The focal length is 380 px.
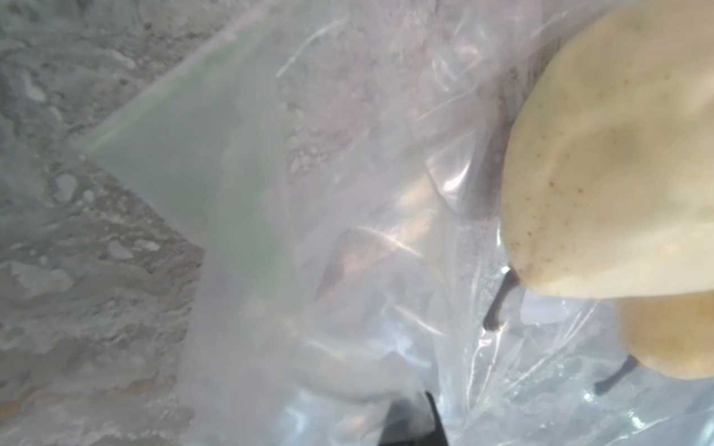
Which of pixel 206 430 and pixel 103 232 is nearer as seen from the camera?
pixel 103 232

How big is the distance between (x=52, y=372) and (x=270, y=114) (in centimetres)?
7.9

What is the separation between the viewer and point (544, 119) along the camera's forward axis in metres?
0.098

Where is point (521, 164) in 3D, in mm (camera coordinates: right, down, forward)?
(49, -16, 104)

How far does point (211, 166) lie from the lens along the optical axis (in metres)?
0.098

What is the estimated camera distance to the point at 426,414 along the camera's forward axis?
0.279ft

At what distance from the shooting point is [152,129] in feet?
0.303

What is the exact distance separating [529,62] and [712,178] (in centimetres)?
6.3

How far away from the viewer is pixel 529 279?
4.25 inches

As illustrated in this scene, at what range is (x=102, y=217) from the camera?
0.097 metres

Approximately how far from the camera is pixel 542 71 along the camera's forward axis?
0.117 metres

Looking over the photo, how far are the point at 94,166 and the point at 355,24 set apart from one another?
0.222 ft

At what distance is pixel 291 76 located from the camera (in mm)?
96

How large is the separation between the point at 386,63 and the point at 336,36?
0.049ft

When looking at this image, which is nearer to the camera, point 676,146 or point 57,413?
point 676,146

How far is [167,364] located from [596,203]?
0.121 m

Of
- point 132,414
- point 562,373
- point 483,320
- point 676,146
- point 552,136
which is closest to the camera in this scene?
point 676,146

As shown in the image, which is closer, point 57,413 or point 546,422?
point 57,413

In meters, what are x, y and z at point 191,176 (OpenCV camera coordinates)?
(-0.039, -0.011, 0.098)

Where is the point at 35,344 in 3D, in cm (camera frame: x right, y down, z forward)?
(-7.3, 2.6, 10.2)

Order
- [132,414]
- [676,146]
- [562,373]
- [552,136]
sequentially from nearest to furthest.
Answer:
[676,146] → [552,136] → [132,414] → [562,373]

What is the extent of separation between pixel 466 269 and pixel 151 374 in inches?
3.93

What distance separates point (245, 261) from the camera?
0.358 ft
